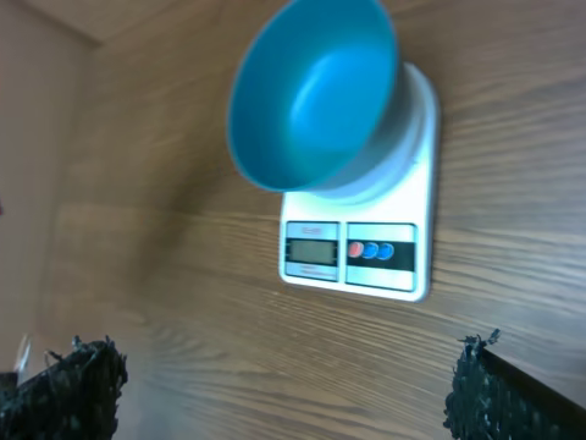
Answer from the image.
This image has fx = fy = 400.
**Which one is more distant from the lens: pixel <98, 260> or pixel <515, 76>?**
Pixel <98, 260>.

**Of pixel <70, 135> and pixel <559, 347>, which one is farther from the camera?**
Pixel <70, 135>.

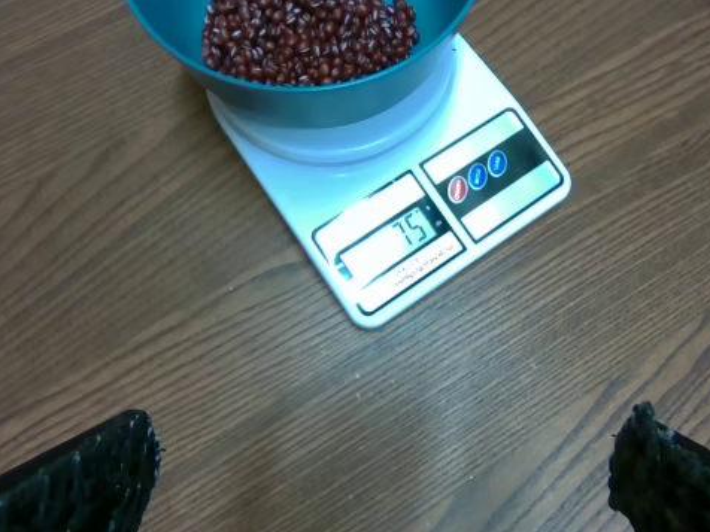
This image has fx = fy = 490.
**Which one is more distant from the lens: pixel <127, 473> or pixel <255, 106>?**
Pixel <255, 106>.

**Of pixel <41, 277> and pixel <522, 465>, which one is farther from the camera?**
Pixel <41, 277>.

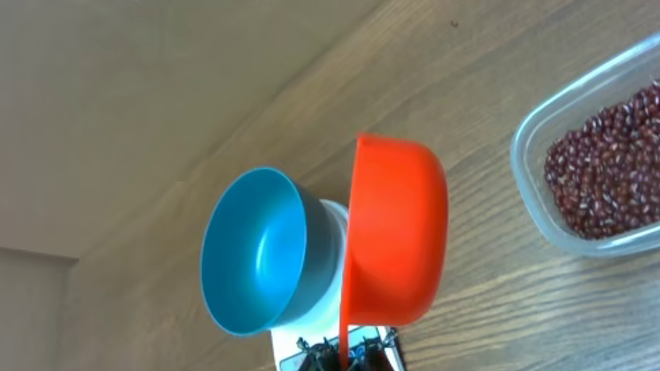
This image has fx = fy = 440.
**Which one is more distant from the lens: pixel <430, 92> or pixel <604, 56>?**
Pixel <430, 92>.

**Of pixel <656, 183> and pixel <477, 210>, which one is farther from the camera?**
Pixel <477, 210>.

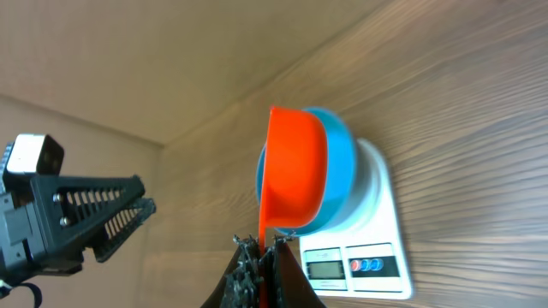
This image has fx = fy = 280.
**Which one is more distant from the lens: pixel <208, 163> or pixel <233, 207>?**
Pixel <208, 163>.

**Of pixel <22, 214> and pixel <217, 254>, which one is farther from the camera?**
Pixel <217, 254>.

